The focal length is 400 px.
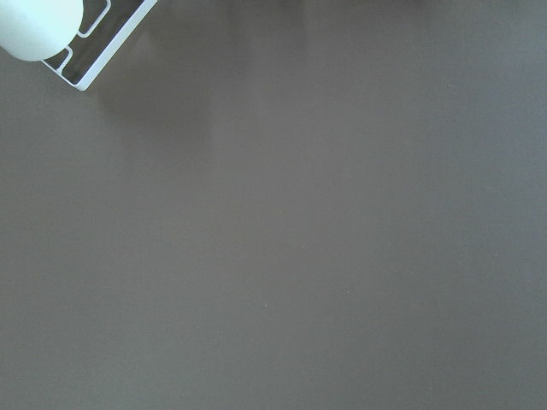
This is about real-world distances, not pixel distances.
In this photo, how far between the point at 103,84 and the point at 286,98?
0.177 m

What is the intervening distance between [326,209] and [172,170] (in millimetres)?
150

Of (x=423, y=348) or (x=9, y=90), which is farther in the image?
(x=9, y=90)

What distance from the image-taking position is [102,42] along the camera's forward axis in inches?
14.92

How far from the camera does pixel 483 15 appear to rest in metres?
0.366

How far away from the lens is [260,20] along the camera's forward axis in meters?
0.378

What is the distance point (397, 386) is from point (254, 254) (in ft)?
0.570

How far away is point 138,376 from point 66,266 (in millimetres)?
123

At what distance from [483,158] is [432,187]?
0.174 feet

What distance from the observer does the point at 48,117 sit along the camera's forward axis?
38.6 centimetres

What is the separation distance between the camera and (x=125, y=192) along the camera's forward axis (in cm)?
37.7

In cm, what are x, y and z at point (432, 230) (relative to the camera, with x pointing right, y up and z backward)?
(14.3, -2.1, -35.9)

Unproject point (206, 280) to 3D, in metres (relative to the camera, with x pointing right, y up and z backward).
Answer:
(-0.062, -0.068, -0.368)

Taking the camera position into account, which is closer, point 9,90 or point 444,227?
point 444,227

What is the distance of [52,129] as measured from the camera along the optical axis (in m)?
0.385

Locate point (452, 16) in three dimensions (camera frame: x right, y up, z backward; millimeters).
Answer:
(166, 177, -367)

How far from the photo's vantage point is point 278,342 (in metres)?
0.361

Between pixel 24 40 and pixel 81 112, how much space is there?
3.90 inches

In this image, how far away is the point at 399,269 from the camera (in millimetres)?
358

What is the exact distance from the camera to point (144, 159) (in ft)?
1.239
